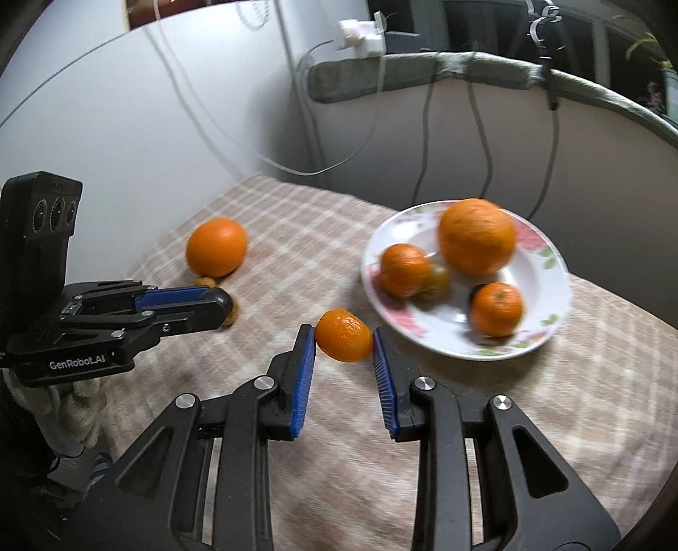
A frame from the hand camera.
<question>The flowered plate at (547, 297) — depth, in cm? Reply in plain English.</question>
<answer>From the lens, the flowered plate at (547, 297) is about 16 cm away.</answer>
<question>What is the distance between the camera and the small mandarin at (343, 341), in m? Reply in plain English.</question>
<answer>The small mandarin at (343, 341) lies at roughly 0.11 m from the camera.</answer>
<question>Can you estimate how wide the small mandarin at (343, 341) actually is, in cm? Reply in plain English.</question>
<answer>To grasp the small mandarin at (343, 341), the gripper must open about 3 cm.</answer>
